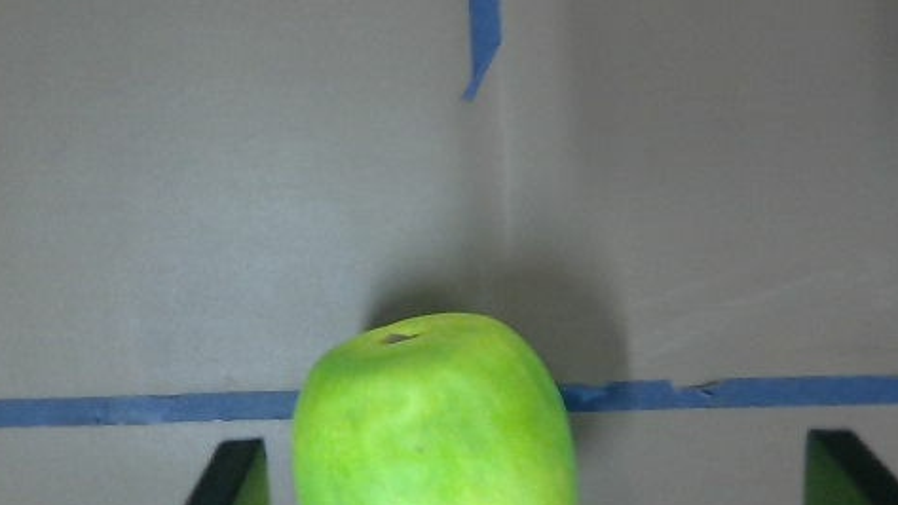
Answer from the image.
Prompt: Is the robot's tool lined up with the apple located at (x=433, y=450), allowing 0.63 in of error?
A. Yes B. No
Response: B

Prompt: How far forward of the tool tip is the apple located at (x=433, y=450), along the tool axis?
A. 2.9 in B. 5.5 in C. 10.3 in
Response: A

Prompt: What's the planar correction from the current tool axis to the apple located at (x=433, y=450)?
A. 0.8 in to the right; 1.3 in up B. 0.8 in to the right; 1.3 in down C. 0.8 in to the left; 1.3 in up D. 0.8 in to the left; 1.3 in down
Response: D

